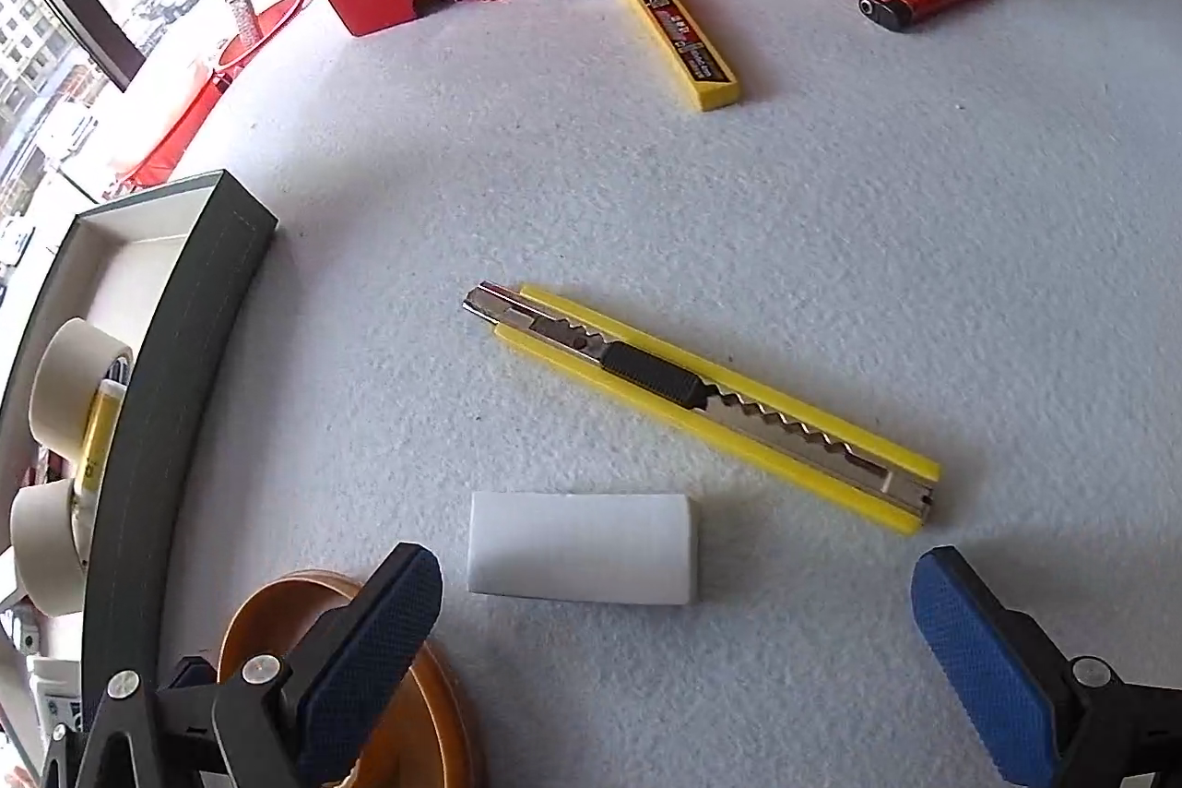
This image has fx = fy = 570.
The width of the yellow utility knife at (737, 414) is 1.6 cm.
Of the two, the white block at (531, 543) and the red lighter, the farther is the red lighter.
From the lens, the yellow utility knife at (737, 414) is about 12.2 cm away.
The actual distance between the white block at (531, 543) and the yellow utility knife at (737, 414) is close to 5.3 cm.
